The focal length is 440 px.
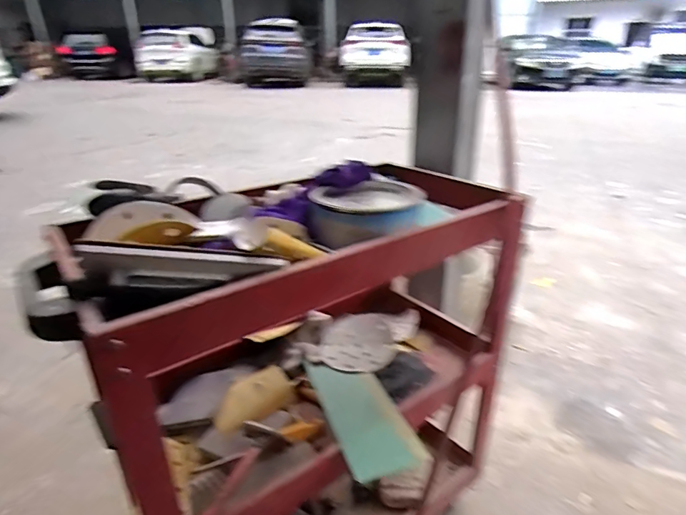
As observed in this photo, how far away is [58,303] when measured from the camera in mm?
430

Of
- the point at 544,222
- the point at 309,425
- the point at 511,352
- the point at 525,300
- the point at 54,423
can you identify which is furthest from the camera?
the point at 544,222

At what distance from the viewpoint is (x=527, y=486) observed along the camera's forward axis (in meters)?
1.054

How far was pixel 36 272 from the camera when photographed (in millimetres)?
502

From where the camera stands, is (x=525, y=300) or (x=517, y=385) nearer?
(x=517, y=385)

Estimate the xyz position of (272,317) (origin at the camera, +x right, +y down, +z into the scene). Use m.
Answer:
(-0.077, 0.066, 0.480)

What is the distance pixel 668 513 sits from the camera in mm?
946

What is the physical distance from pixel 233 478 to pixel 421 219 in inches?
16.56

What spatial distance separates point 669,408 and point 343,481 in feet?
3.425

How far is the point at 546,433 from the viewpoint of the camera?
117.9cm

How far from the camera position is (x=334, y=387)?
0.737 meters

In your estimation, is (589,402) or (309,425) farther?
(589,402)

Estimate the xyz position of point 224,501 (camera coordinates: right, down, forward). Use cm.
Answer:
(-14.8, 30.6, 55.2)

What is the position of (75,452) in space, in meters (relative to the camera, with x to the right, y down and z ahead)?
(-0.662, 0.481, 1.087)

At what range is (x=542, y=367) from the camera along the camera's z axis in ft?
4.685

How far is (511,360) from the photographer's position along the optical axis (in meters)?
1.452

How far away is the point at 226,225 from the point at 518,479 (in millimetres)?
949

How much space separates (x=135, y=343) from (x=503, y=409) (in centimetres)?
113.3

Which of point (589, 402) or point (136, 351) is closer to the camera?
point (136, 351)

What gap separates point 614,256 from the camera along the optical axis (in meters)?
2.147

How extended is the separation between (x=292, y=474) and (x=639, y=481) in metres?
0.921

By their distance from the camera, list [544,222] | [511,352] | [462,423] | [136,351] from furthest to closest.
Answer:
[544,222] > [511,352] > [462,423] > [136,351]

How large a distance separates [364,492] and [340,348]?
32.4cm
